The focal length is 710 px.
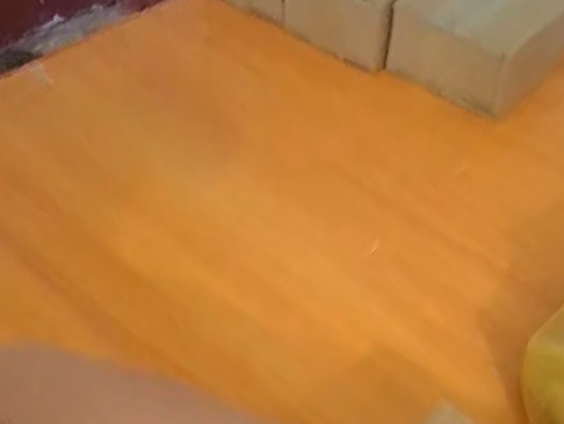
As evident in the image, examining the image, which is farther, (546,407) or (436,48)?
(436,48)

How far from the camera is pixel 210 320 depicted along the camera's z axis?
1.492 feet

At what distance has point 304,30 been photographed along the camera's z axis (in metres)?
0.669

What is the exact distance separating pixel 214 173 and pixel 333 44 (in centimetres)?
20.8

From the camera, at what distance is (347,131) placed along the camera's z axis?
574 mm

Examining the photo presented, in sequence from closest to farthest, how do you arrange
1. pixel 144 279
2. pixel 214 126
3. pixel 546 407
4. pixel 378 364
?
pixel 546 407 → pixel 378 364 → pixel 144 279 → pixel 214 126

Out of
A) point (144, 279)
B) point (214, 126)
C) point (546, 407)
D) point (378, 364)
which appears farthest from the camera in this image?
point (214, 126)

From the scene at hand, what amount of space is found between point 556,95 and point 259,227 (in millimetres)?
309

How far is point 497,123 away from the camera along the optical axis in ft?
1.946

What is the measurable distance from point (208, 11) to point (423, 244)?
391 millimetres

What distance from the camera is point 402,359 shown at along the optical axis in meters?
0.438

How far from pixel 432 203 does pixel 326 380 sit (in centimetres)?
16.3

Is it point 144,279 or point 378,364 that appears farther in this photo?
point 144,279

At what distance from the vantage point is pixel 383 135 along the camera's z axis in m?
0.575

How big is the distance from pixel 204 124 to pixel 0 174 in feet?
0.711

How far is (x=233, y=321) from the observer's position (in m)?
0.454

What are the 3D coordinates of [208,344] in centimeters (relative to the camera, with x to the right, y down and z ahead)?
(-4.6, 8.3, 44.6)

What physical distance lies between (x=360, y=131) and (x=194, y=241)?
0.563 feet

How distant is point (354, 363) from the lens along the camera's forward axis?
43.6cm

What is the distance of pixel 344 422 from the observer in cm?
41.5

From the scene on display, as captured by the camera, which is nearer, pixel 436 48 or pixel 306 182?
pixel 306 182

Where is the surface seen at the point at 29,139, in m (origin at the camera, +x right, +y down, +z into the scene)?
(-0.231, -0.066, 0.651)

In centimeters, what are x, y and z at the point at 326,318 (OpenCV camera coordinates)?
(2.9, 6.8, 45.4)
